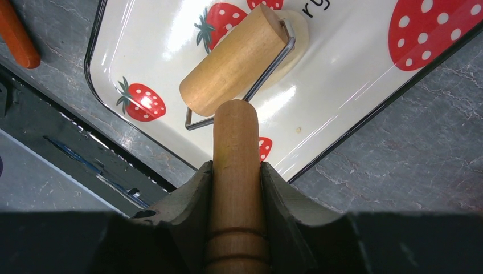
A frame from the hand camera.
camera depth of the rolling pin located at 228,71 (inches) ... 7
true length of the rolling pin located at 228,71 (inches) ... 4
